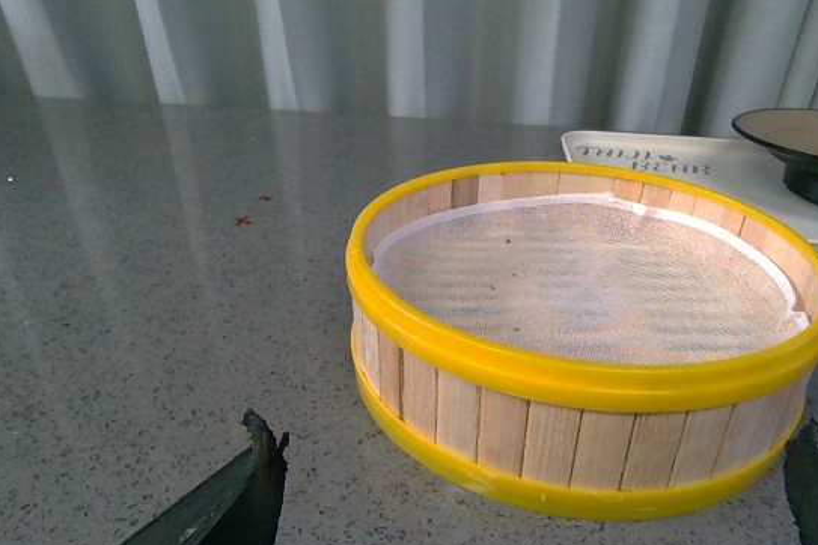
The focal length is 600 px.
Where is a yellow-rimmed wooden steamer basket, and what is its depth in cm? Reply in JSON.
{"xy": [538, 429], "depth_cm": 20.4}
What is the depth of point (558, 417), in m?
0.200
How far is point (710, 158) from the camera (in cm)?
63.9
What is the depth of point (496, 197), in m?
0.371
